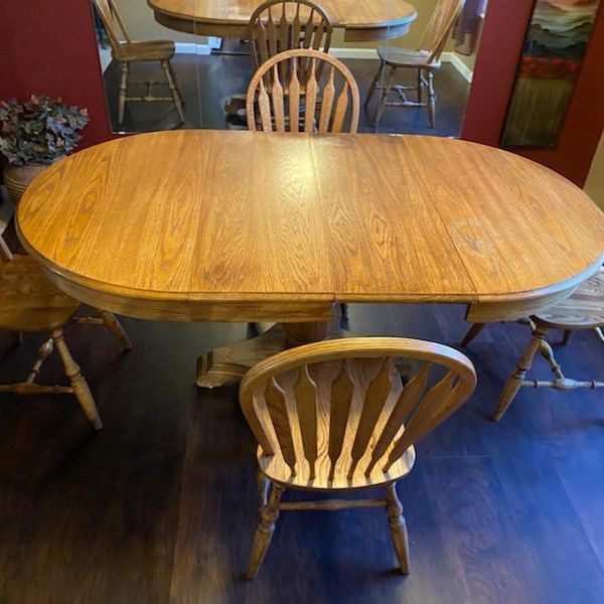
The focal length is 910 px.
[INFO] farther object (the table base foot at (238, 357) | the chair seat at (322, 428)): the table base foot
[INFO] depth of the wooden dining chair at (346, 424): 7.1 feet
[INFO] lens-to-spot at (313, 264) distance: 7.6 feet
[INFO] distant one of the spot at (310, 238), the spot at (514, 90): the spot at (514, 90)
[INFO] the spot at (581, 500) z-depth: 8.9 feet
